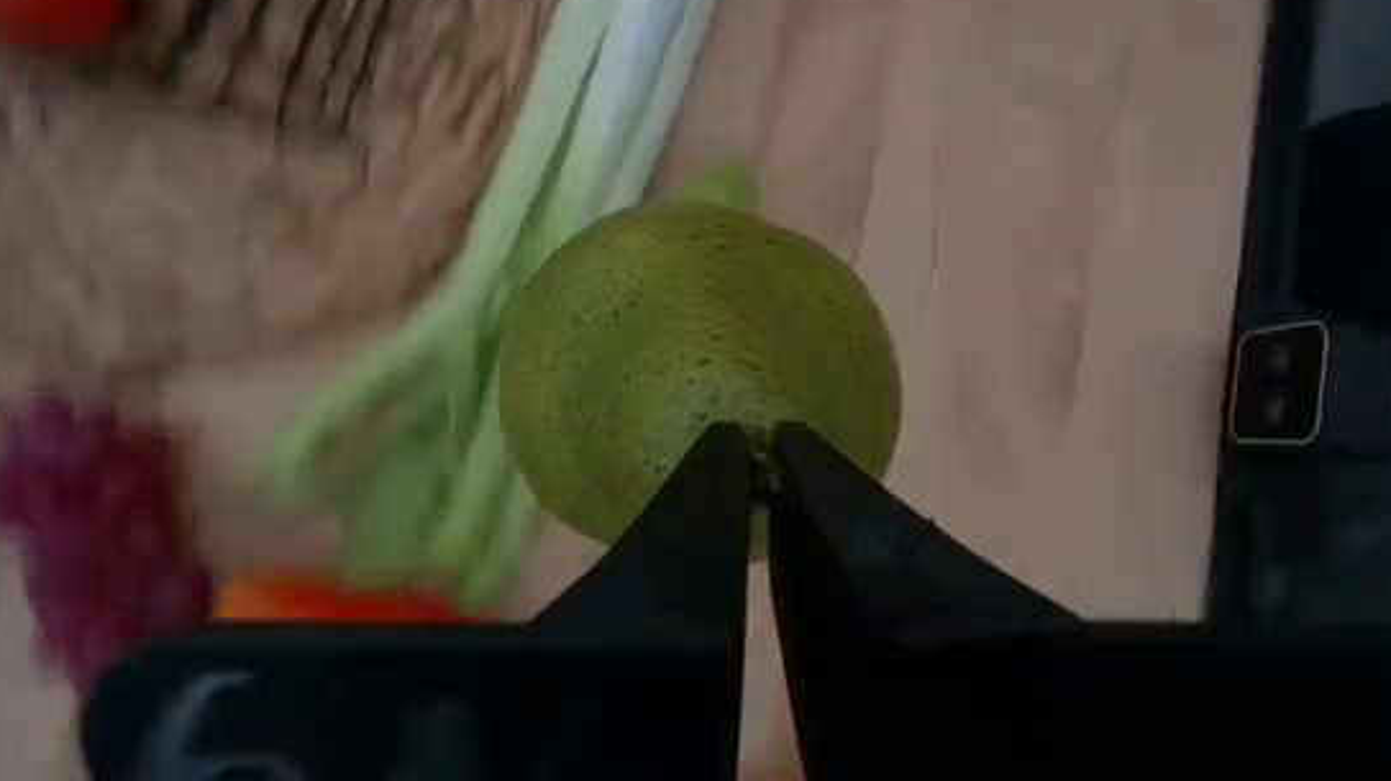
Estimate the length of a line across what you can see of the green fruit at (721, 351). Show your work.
True span ~ 7.0 cm
Endpoints: (504, 404), (878, 314)
Span in pixels = sqrt((878 - 504)**2 + (404 - 314)**2) = 385 px
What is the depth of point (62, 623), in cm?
27.9
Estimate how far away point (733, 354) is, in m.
0.123
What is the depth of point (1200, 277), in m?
0.337
